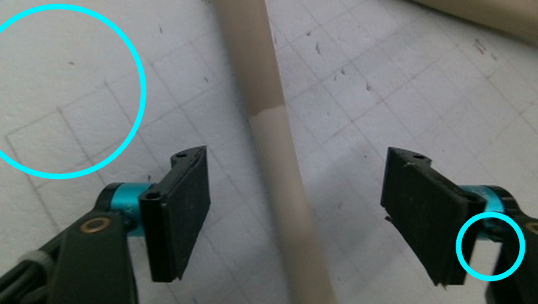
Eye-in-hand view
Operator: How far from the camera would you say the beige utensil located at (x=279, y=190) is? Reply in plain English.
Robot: The beige utensil located at (x=279, y=190) appears at a camera distance of 11.0 centimetres.
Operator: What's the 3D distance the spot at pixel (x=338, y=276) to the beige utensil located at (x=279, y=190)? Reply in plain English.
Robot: The straight-line distance between the spot at pixel (x=338, y=276) and the beige utensil located at (x=279, y=190) is 4.0 centimetres.
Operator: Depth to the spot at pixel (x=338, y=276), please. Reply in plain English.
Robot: The estimated depth of the spot at pixel (x=338, y=276) from the camera is 10.6 centimetres.
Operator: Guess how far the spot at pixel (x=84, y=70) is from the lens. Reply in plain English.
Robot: Measured from the camera, the spot at pixel (x=84, y=70) is 11.3 centimetres away.
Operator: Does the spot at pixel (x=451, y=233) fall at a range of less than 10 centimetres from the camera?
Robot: Yep
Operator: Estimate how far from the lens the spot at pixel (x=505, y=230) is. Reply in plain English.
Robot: The camera is separated from the spot at pixel (x=505, y=230) by 6.2 centimetres.
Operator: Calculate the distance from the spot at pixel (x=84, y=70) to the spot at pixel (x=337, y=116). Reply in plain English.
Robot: The distance separating the spot at pixel (x=84, y=70) and the spot at pixel (x=337, y=116) is roughly 10.9 centimetres.
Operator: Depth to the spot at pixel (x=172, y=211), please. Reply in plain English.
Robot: The spot at pixel (x=172, y=211) lies at roughly 6.4 centimetres from the camera.
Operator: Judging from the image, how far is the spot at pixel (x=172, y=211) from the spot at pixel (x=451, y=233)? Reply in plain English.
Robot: distance from the spot at pixel (x=172, y=211) to the spot at pixel (x=451, y=233) is roughly 6.6 centimetres
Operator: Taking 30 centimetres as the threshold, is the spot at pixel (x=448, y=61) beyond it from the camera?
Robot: Nope
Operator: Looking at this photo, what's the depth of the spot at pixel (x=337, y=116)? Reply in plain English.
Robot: The camera is separated from the spot at pixel (x=337, y=116) by 12.3 centimetres.
